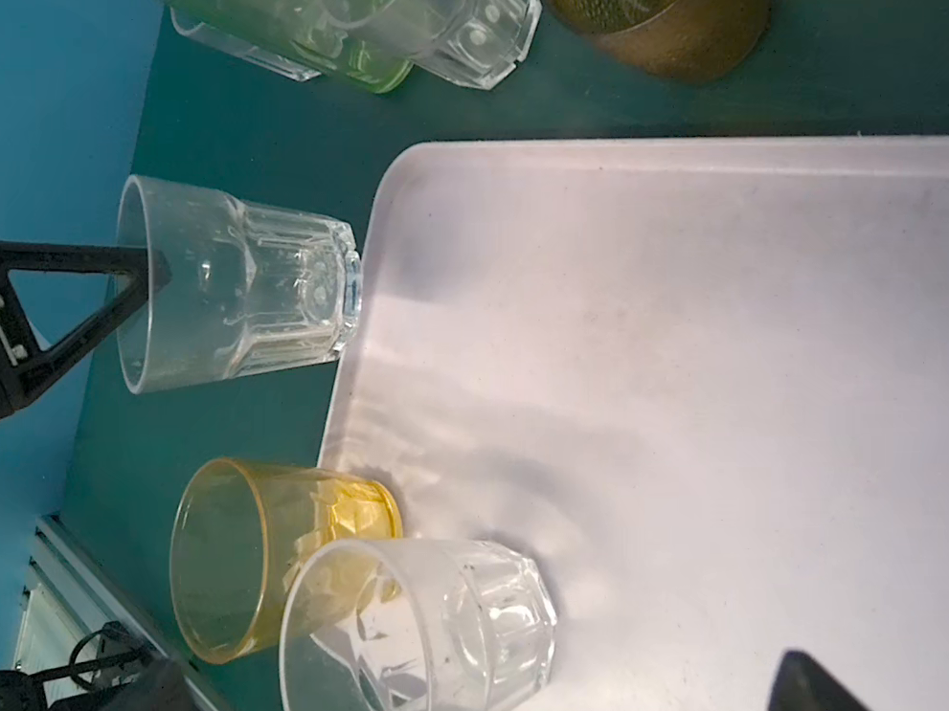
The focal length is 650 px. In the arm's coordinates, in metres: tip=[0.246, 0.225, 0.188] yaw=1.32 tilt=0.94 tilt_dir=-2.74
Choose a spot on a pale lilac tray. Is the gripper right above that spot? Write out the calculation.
Pale lilac tray: pixel (839, 390)
Where the gripper would land: (788, 592)
Error right in the image ≈ 0.023 m
Error up in the image ≈ 0.064 m
Image right, in the arm's axes = (cos(yaw), sin(yaw)) = (cos(1.32), sin(1.32)) = (0.248, 0.969)
Image up, in the arm's axes = (-sin(yaw), cos(yaw)) = (-0.969, 0.248)
Move = error right * image right + error up * image up = 0.023 * (0.248, 0.969) + 0.064 * (-0.969, 0.248) = (-0.056, 0.038) m
Goal = tip + move = (0.246, 0.225) + (-0.056, 0.038) = (0.190, 0.263) m
Distance to move = sqrt((-0.056)^2 + 0.038^2) = 0.068 m
Lined up (within 0.02 m)? 0.068 >= 0.02, so no
